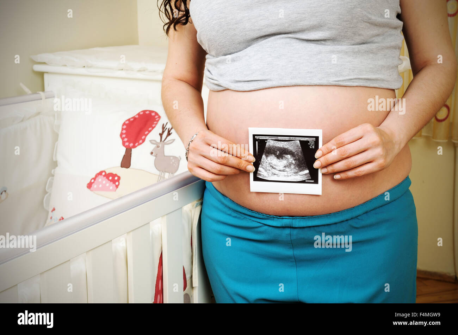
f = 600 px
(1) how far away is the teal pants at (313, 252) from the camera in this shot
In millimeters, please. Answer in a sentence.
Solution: The teal pants at (313, 252) has a depth from the camera of 1027 mm.
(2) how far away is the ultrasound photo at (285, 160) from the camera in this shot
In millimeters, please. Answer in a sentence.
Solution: The ultrasound photo at (285, 160) has a depth from the camera of 1004 mm.
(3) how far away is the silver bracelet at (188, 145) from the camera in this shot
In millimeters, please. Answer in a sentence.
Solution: The silver bracelet at (188, 145) has a depth from the camera of 1071 mm.
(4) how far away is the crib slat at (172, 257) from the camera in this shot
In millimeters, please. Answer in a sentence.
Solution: The crib slat at (172, 257) has a depth from the camera of 1166 mm.
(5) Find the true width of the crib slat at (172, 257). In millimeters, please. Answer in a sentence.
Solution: The breadth of the crib slat at (172, 257) is about 39 mm.
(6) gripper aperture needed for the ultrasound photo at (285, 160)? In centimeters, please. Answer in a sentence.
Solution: The breadth of the ultrasound photo at (285, 160) is about 11.6 cm.
